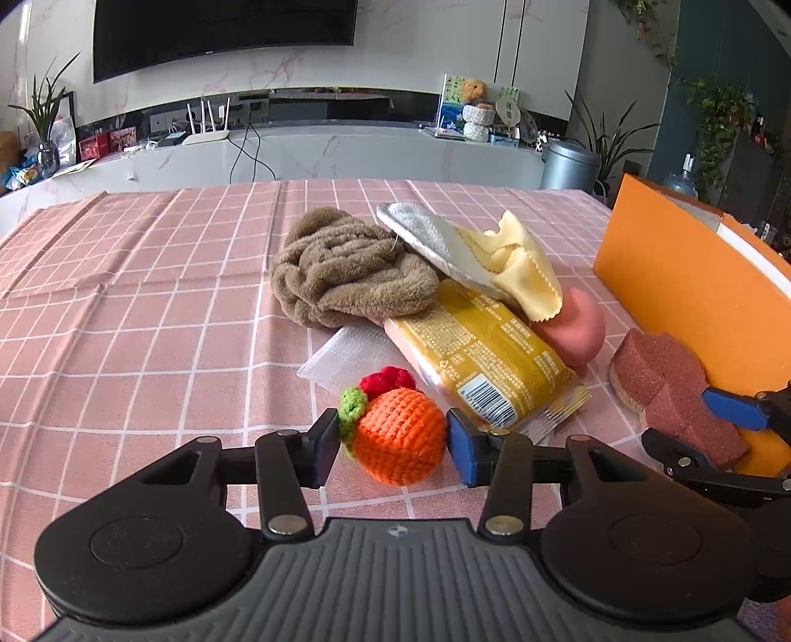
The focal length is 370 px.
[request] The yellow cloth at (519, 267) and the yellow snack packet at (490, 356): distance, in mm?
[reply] 66 millimetres.
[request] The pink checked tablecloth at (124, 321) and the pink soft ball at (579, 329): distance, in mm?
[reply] 325 millimetres.
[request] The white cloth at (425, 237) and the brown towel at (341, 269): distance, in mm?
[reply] 53 millimetres.
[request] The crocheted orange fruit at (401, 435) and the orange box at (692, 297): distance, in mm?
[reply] 261 millimetres.
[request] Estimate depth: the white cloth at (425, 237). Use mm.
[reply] 212 millimetres.
